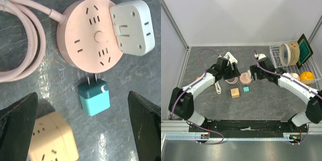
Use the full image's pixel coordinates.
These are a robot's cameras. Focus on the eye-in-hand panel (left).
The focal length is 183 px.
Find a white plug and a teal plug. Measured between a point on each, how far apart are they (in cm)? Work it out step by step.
White plug: at (132, 27), depth ≈ 21.5 cm
Teal plug: at (93, 97), depth ≈ 26.6 cm
Difference in the image plane ≈ 9.9 cm
Depth difference = 26.6 − 21.5 = 5.1 cm
Straight-line distance = √(difference in the image plane² + depth difference²) = √(9.9² + 5.1²) = 11.1 cm
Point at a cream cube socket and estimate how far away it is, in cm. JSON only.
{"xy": [52, 151], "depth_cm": 21.6}
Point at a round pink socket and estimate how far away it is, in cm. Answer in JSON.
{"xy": [90, 39], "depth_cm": 24.0}
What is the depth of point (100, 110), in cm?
27.9
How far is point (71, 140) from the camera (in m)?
0.226
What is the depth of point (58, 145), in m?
0.218
